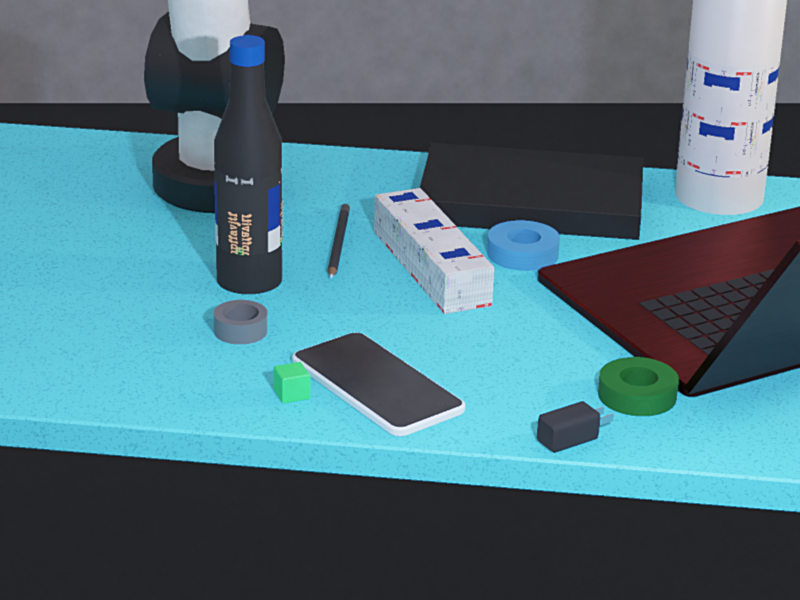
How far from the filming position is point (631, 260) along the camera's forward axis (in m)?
1.96

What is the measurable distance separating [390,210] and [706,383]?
0.38 metres

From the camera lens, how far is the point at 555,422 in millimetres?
1670

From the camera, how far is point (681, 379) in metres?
1.76

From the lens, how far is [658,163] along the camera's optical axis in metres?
4.48

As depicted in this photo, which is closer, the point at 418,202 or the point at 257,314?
the point at 257,314

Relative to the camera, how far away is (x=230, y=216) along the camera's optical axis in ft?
6.14

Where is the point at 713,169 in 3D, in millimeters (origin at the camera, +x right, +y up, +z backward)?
(305, 127, -2055)

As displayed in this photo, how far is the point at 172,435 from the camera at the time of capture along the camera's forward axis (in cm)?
169.9

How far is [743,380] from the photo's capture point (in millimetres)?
1778

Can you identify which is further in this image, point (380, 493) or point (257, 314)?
point (380, 493)

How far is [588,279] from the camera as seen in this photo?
1920 millimetres

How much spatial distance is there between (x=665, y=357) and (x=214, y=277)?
16.67 inches

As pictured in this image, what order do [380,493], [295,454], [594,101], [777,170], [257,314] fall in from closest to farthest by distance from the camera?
[295,454], [257,314], [380,493], [777,170], [594,101]

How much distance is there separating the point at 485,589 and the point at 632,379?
139.6 centimetres

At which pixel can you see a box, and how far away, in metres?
(536,189), 2.054 metres

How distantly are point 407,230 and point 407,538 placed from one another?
4.475 feet

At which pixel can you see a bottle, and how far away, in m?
(248, 179), 1.850 m

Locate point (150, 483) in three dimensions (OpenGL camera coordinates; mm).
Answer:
(-395, -291, -3347)
